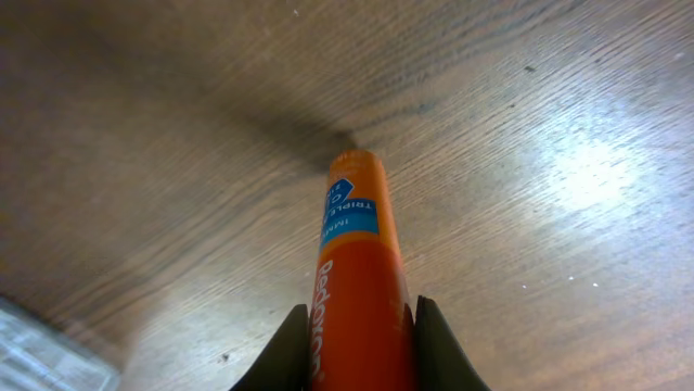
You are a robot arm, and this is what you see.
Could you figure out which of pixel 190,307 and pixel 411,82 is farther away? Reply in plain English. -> Pixel 190,307, it's more distant.
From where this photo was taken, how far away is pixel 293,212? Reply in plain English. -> It's 20.3 cm away.
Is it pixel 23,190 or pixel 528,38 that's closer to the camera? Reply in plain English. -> pixel 528,38
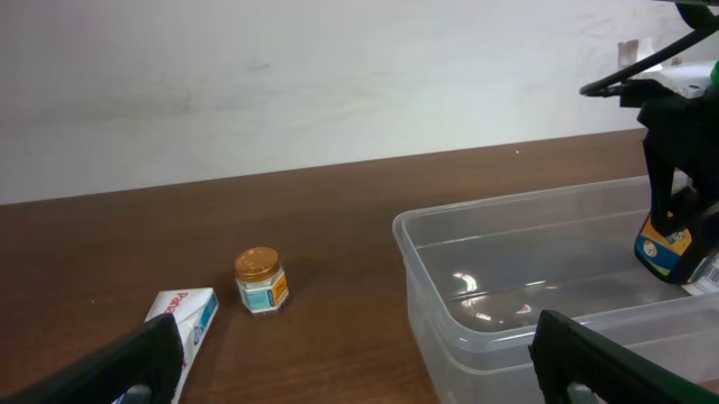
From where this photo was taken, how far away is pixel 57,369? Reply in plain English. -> It's 29.4 cm away.
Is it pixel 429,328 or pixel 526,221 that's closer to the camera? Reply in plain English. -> pixel 429,328
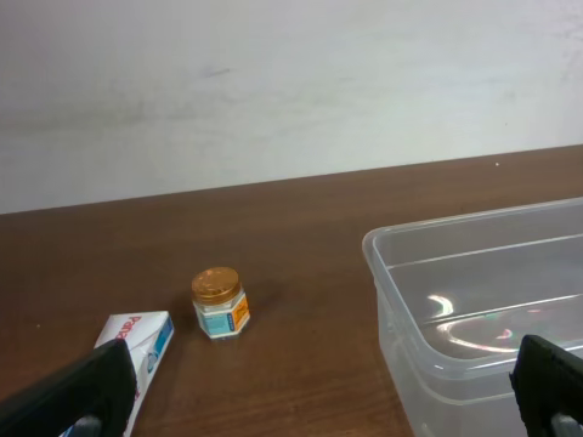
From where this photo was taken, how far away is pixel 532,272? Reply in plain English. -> It's 30.9 cm away.
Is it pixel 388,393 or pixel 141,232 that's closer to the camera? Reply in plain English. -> pixel 388,393
